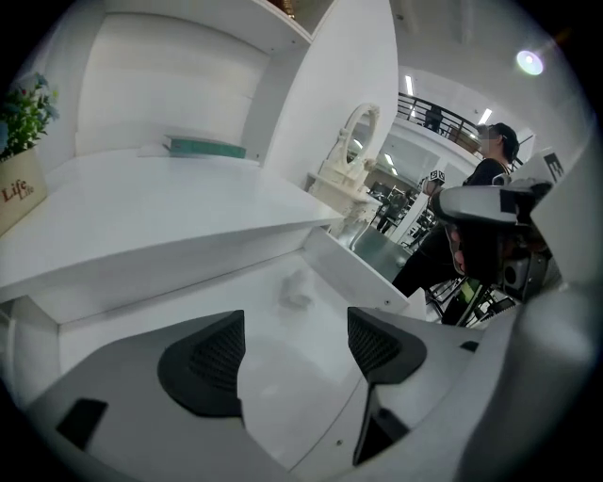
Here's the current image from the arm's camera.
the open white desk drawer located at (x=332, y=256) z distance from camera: 34 centimetres
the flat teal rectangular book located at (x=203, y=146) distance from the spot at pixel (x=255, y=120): 29 centimetres
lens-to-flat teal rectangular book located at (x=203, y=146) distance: 32 centimetres
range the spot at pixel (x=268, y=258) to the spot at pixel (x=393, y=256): 302 centimetres
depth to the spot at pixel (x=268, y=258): 30 centimetres
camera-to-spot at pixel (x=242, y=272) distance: 26 centimetres
